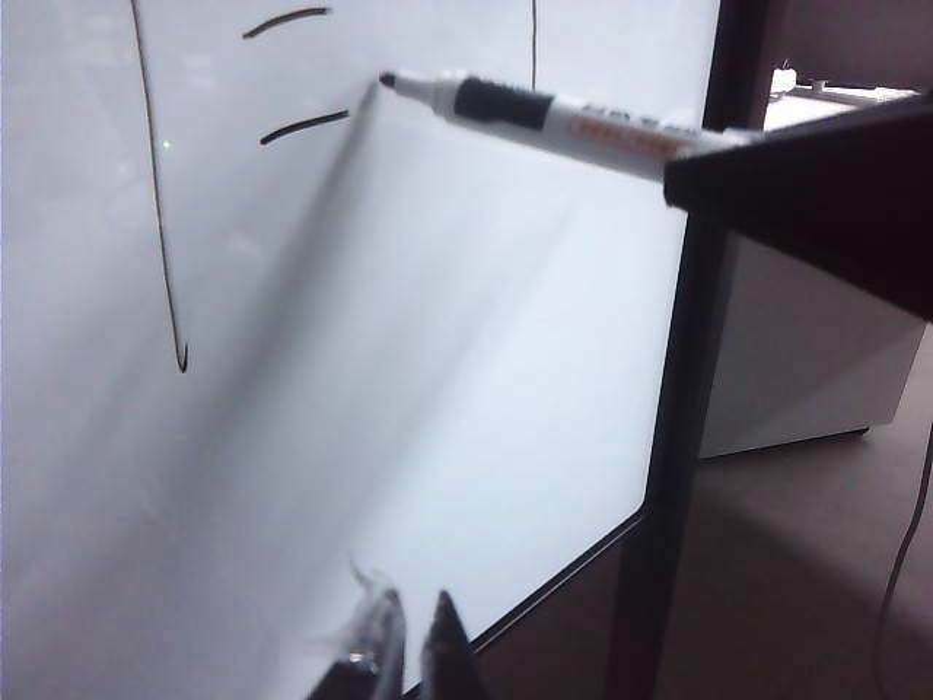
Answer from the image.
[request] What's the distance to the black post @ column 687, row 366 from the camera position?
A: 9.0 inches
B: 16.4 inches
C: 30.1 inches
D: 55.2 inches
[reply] B: 16.4 inches
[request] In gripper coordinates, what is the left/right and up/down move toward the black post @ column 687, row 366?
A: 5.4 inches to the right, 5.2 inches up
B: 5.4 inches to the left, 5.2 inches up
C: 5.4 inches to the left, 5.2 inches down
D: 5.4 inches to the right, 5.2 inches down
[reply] D: 5.4 inches to the right, 5.2 inches down
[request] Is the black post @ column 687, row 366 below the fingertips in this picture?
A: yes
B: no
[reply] B: no
